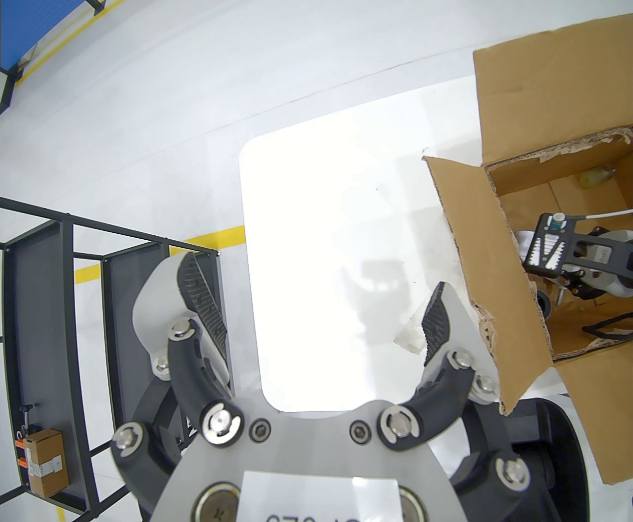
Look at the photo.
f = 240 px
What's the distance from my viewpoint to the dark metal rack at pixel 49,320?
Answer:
around 603 mm
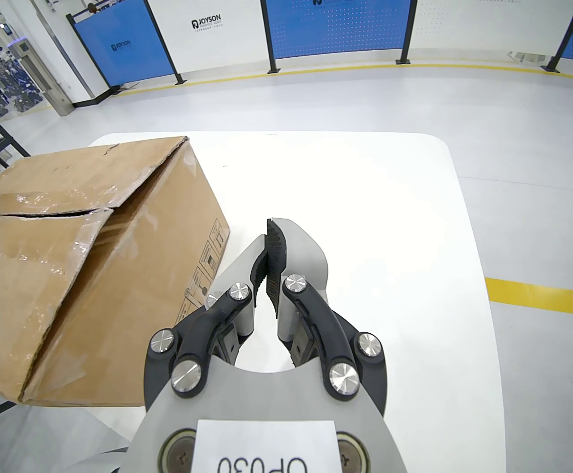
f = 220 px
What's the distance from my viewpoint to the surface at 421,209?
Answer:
around 310 mm
